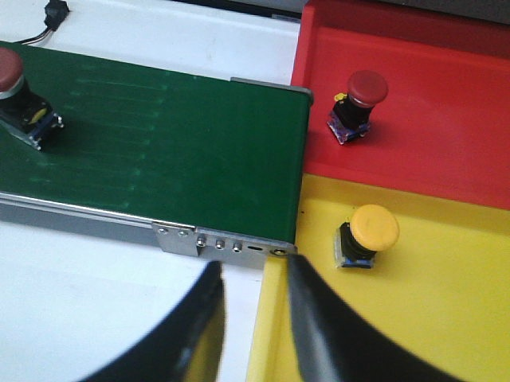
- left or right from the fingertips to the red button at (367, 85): right
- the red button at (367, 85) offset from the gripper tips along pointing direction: 11in
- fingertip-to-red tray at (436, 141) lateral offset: right by 8in
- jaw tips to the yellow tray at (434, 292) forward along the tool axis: 8in
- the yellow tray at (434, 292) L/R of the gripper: right
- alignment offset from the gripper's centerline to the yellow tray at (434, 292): right by 6in and down by 6in
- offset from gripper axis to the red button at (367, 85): right by 4in and up by 1in
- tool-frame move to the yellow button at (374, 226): right by 4in, down by 3in and forward by 7in
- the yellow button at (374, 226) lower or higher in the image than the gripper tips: higher
